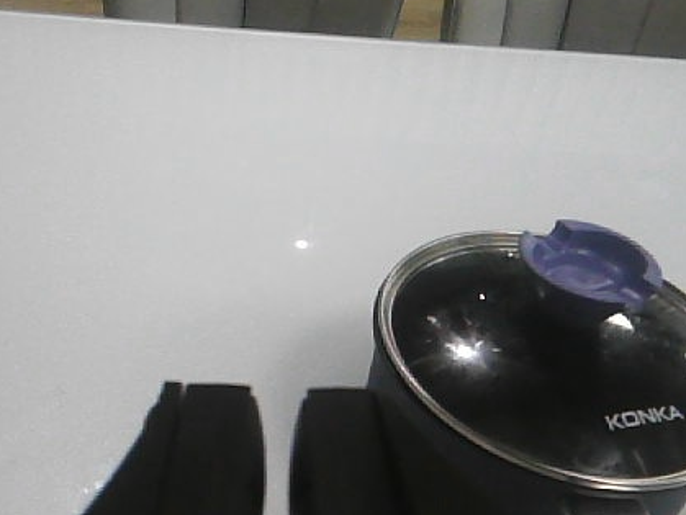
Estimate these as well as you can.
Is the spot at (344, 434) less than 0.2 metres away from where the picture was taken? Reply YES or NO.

YES

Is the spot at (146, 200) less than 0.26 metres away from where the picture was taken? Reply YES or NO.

NO

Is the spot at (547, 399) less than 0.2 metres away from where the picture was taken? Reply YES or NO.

NO

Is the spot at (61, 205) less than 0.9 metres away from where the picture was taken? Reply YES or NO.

YES

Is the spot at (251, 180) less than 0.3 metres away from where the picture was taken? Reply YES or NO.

NO

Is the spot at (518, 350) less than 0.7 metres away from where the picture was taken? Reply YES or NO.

YES

